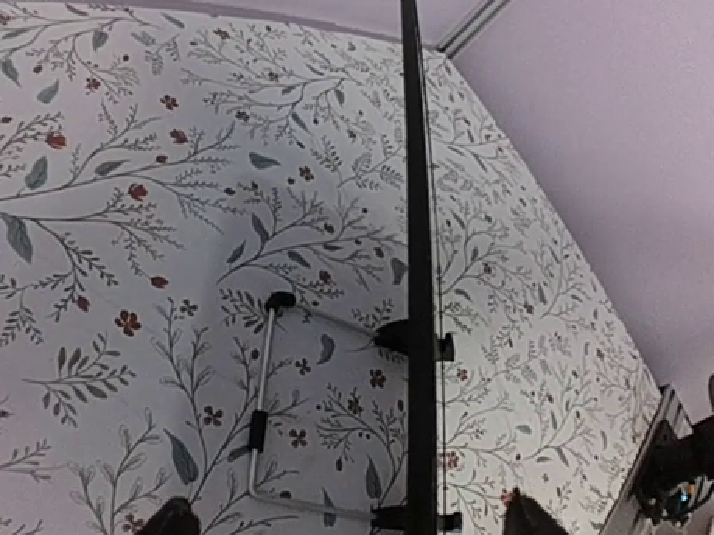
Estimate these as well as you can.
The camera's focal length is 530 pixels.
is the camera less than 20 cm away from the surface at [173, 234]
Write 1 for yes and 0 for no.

0

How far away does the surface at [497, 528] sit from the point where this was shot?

It's roughly 40.8 cm from the lens.

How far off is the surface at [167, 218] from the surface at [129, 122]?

9.5 cm or so.

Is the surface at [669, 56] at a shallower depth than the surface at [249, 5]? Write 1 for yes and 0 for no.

0

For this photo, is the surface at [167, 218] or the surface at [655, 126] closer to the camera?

The surface at [167, 218].

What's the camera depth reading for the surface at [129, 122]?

I'd estimate 38.9 cm.

